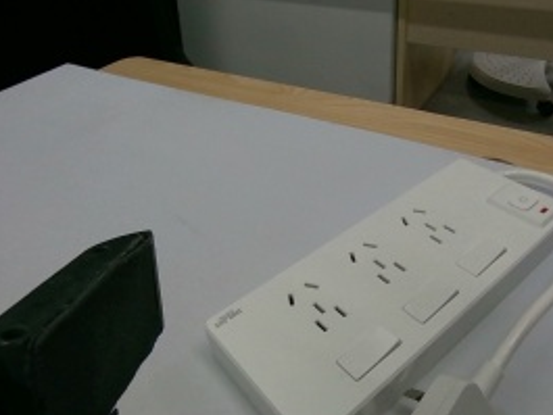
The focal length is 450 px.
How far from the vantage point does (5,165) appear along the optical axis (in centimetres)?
43.3

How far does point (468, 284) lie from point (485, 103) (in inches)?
64.46

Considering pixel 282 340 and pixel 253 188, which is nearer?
pixel 282 340

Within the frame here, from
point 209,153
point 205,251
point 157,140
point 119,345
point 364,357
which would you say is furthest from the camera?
point 157,140

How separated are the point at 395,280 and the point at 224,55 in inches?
67.39

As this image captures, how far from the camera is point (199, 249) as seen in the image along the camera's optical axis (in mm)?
310

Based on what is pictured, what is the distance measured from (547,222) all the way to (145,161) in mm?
319

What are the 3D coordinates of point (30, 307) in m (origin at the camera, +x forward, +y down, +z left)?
(0.068, 0.014, 0.035)

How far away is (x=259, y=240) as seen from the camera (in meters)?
0.308

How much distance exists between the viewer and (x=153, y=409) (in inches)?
8.75

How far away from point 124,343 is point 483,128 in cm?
42.6

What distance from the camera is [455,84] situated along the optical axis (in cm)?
179.0

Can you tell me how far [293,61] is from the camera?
5.335ft

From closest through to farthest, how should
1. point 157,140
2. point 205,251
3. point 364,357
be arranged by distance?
point 364,357, point 205,251, point 157,140

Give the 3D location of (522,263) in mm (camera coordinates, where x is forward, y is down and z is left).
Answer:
(236, 31, -136)

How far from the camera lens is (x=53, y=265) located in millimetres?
316

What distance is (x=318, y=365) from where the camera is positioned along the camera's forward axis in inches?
7.89

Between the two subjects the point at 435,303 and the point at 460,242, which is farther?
the point at 460,242

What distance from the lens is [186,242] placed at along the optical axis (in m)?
0.317

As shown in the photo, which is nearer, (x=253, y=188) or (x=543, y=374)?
(x=543, y=374)

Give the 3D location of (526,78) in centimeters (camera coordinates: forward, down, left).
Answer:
(152.4, -46.1, -88.9)

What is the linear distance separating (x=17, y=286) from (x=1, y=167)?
0.170m

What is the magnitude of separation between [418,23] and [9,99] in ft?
3.751
